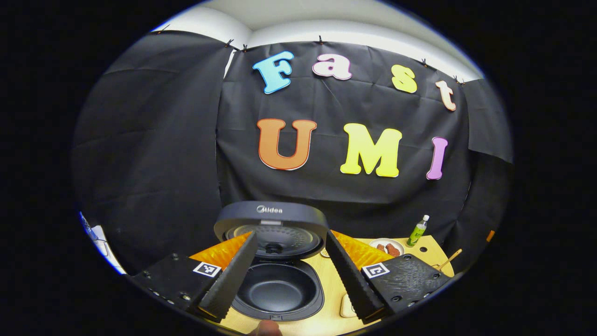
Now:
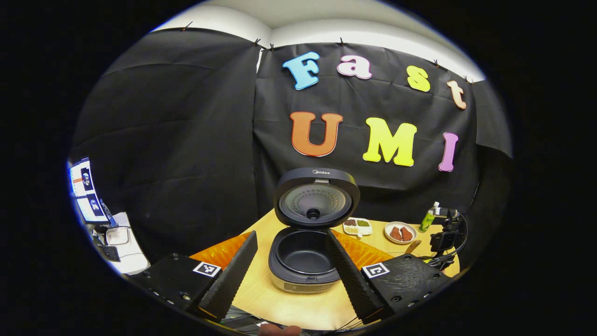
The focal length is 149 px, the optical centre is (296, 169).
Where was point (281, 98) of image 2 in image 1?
[248, 104]
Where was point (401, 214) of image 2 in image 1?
[386, 228]
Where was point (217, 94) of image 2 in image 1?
[179, 101]
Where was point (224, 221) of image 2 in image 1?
[193, 241]
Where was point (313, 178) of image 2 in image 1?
[257, 219]
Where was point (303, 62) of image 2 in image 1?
[275, 63]
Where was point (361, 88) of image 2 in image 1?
[339, 90]
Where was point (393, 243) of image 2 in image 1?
hidden
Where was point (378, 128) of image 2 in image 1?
[358, 135]
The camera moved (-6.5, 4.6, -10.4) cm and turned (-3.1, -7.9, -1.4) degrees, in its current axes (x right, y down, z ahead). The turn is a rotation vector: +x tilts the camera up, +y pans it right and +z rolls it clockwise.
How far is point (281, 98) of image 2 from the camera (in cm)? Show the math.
In image 1: (248, 104)
Lens distortion: too large to triangulate
Depth: about 91.2 cm
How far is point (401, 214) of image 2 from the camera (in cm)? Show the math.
In image 1: (386, 228)
Lens distortion: too large to triangulate
Depth: about 75.6 cm
